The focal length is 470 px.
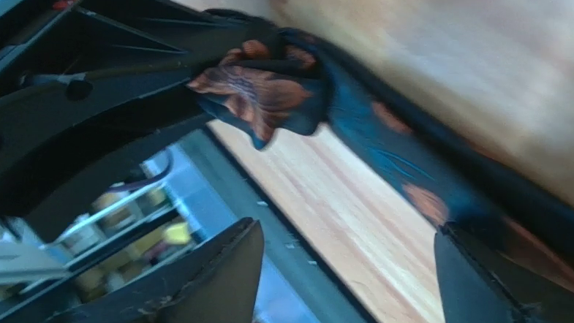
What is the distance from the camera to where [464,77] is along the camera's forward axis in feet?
0.424

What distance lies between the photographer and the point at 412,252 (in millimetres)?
217

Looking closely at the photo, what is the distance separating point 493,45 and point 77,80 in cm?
14.0

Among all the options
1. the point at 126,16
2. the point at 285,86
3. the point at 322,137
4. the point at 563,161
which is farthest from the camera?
the point at 322,137

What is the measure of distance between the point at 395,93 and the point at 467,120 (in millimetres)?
31

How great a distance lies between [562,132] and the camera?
0.357 ft

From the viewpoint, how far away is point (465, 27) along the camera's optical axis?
120 mm

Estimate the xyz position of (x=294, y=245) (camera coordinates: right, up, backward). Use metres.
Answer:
(0.008, -0.072, -0.402)

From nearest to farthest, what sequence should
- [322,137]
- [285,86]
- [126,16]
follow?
[285,86] → [126,16] → [322,137]

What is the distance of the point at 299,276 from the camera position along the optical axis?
0.434 meters

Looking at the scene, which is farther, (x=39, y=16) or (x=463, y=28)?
(x=39, y=16)

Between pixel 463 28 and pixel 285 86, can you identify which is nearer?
pixel 463 28

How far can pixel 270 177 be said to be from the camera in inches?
14.08

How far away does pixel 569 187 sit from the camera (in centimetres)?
11.5

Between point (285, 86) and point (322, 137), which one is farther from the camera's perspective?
point (322, 137)

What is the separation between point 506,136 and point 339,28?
0.075 m

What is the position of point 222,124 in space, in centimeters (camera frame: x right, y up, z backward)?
(-5.1, 3.0, -39.9)

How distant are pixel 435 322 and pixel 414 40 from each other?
0.160m

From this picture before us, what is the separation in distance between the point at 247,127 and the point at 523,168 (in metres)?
0.111

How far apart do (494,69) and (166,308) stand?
0.096 meters

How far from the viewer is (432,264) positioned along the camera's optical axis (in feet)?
0.676

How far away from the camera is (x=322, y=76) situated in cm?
18.3

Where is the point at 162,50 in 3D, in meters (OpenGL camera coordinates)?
(-0.048, 0.043, -0.194)
